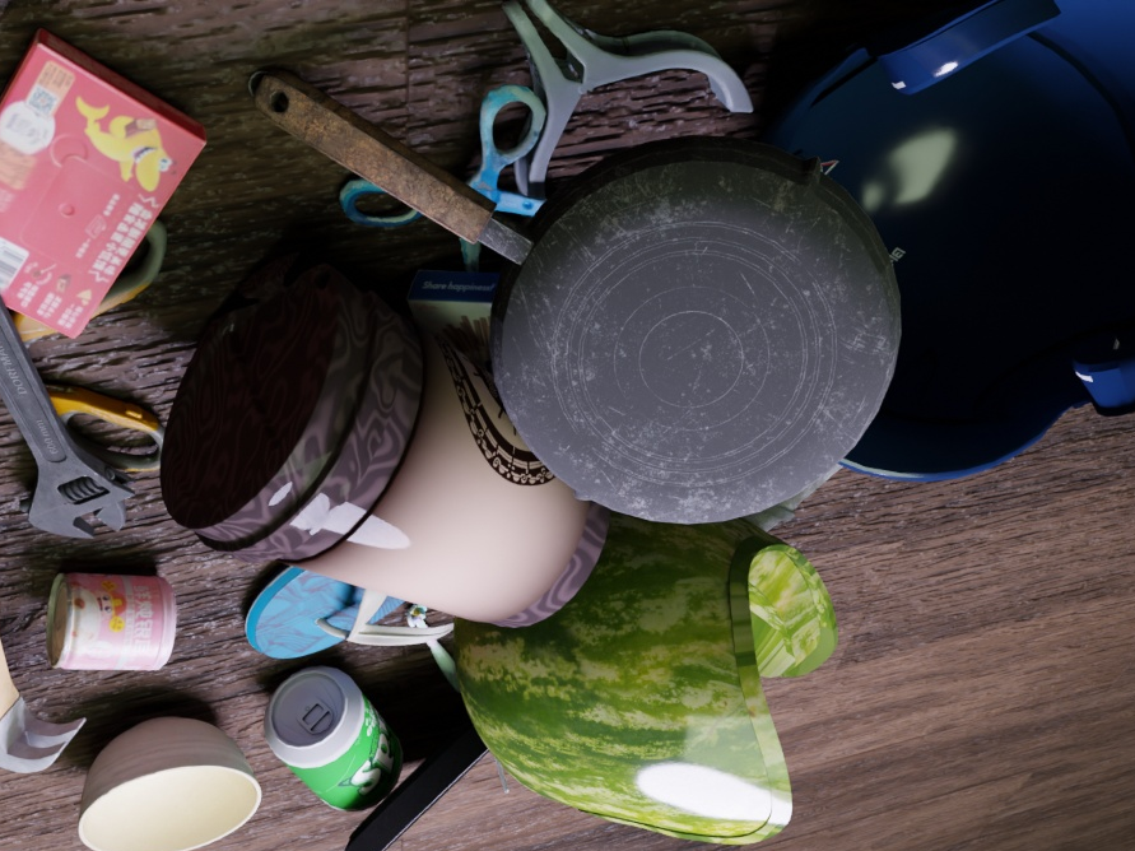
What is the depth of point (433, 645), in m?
1.01
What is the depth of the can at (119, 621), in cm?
81.8
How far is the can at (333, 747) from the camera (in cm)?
101.2
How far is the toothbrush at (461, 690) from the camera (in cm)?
90.4
